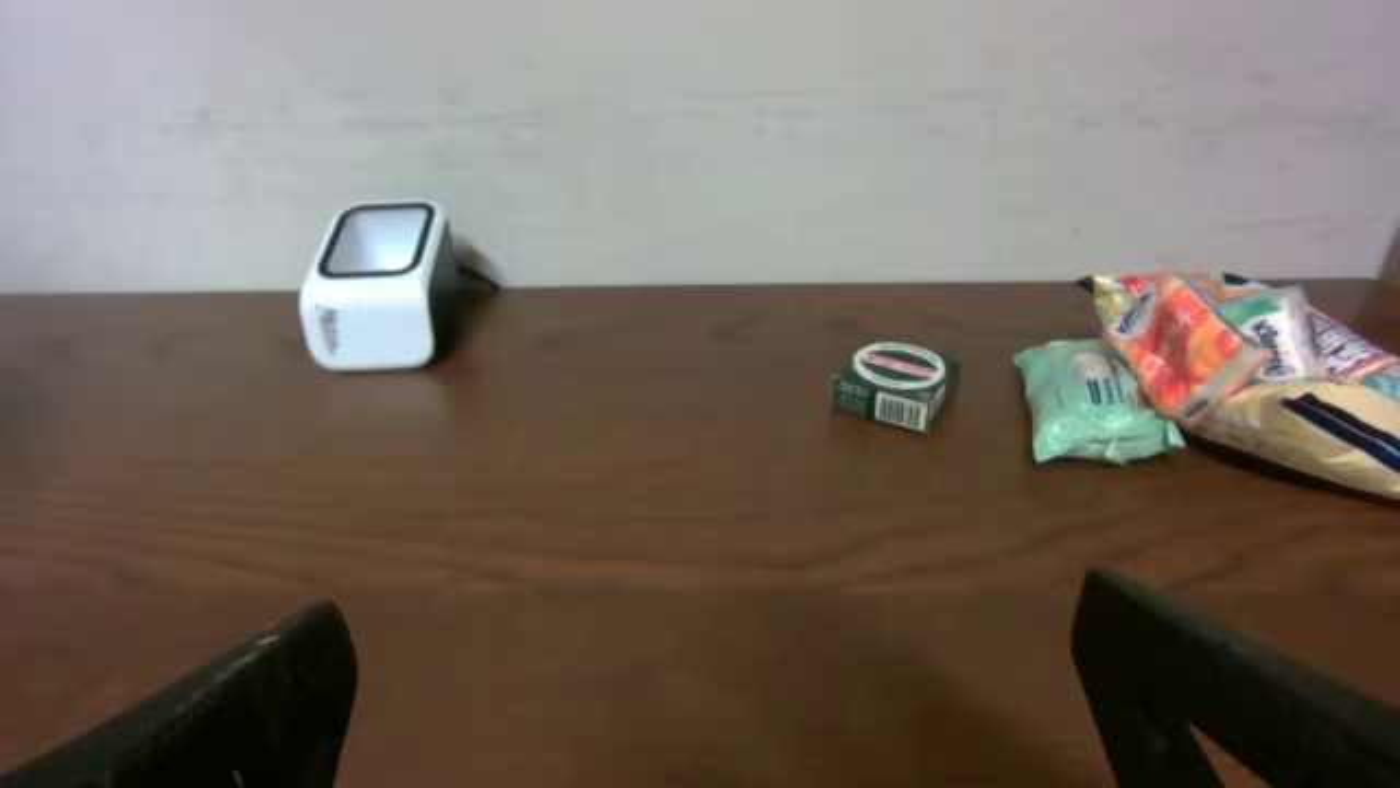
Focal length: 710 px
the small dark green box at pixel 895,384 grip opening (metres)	0.06
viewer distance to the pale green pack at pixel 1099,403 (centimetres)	39
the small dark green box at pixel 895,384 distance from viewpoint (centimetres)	43
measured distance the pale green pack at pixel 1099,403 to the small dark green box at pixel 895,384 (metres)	0.11
